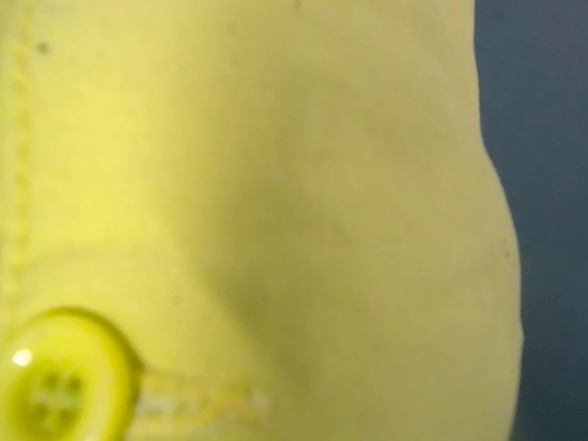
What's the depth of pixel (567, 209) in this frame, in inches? About 7.7 in from the camera.
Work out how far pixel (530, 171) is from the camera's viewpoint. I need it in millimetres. 194 mm from the camera.
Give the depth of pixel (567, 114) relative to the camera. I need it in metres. 0.211 m or so.
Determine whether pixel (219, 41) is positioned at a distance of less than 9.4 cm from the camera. yep
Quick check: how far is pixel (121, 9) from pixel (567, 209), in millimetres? I get 220 mm.
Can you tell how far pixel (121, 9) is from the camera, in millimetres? It's roughly 50 mm from the lens.
